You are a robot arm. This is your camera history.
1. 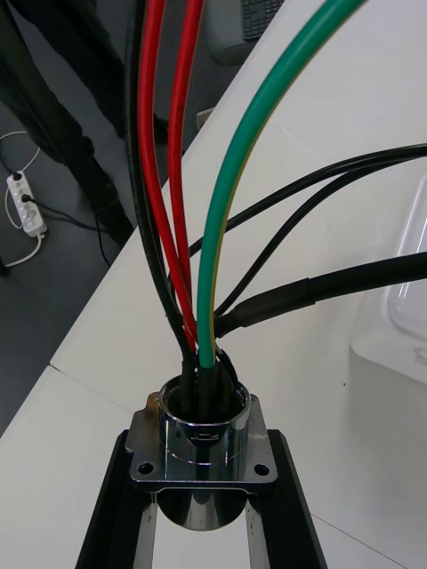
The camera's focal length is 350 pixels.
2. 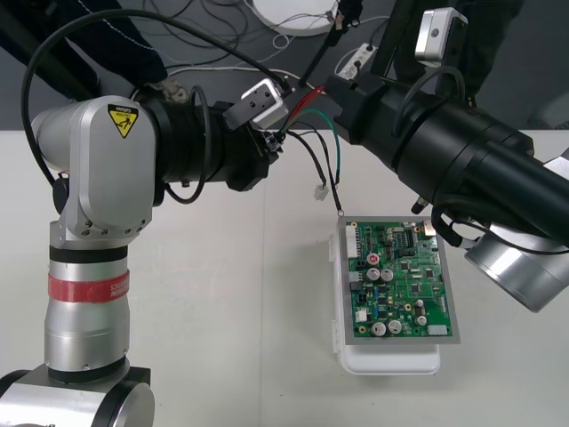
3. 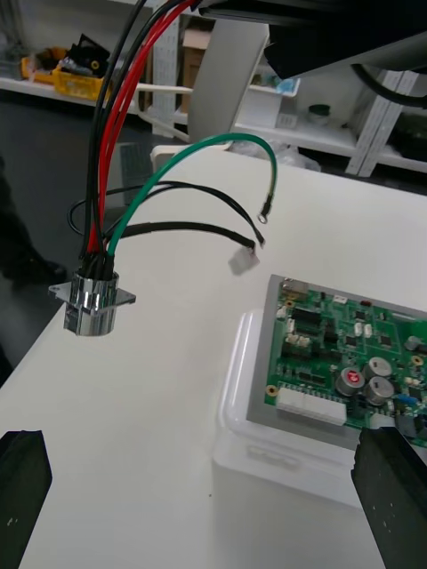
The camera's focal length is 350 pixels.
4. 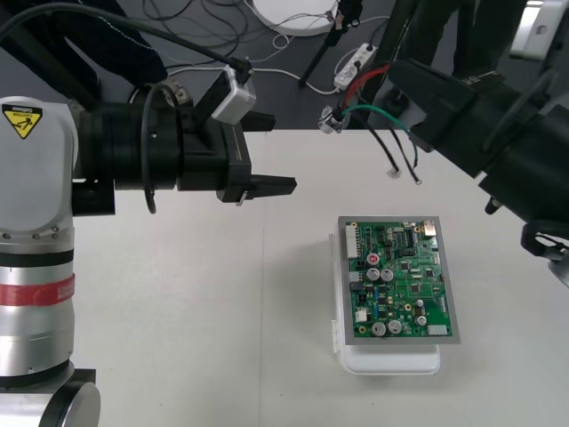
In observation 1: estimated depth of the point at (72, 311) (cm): 112.4
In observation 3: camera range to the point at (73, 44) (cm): 242.5
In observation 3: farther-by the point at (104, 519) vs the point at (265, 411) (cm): 5.7
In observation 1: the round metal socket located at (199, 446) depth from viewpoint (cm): 8.9
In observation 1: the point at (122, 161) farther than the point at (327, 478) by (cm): 102.6
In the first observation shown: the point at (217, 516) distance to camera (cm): 9.2
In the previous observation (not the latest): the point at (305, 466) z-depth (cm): 28.9
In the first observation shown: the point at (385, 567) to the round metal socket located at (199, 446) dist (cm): 26.6
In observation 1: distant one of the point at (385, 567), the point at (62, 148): point at (62, 148)
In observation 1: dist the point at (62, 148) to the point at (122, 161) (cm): 83.3
